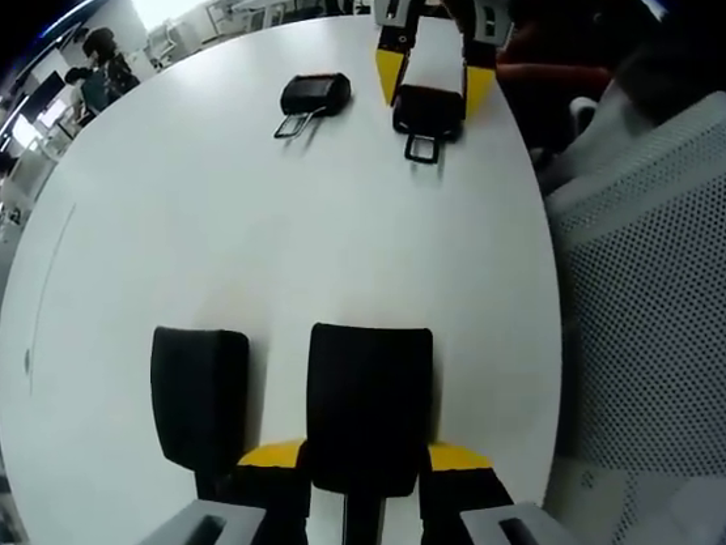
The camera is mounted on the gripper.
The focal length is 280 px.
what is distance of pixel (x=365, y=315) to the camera From where the picture was taken, pixel (x=365, y=315) is about 5.5 in away.
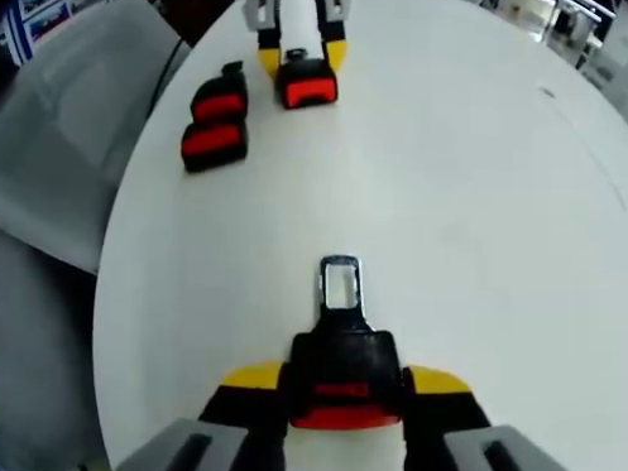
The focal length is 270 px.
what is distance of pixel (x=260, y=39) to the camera From where the picture was taken, pixel (x=260, y=39) is about 7.8 in away.
